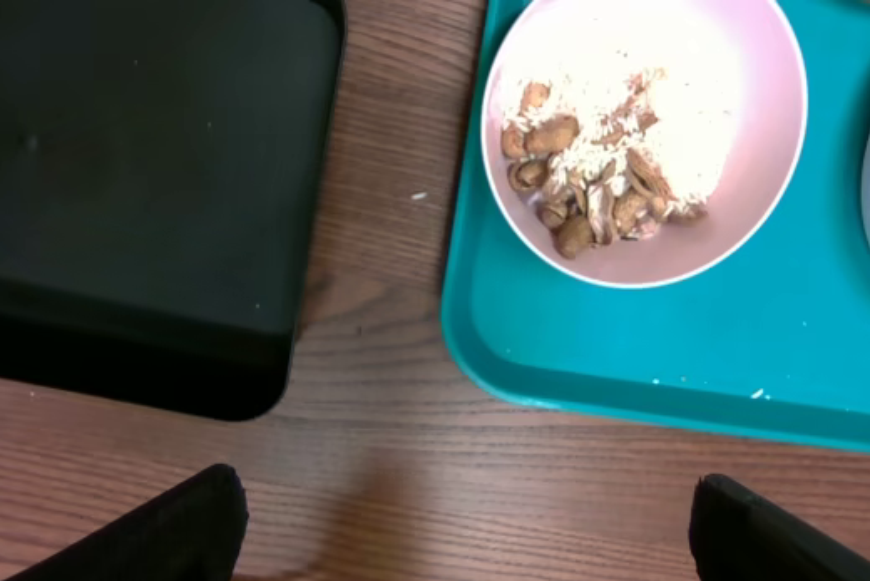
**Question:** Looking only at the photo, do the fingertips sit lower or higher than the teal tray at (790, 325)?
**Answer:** lower

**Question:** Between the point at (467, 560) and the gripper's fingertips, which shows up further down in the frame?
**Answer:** the point at (467, 560)

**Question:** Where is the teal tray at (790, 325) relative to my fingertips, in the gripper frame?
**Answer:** 6 inches to the right, 2 inches down, 7 inches forward

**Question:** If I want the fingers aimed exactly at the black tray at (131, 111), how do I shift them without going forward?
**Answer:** 6 inches to the left, 2 inches up

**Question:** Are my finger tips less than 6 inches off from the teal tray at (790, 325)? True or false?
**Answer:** false

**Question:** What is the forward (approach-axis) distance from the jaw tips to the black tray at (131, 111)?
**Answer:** 7 inches

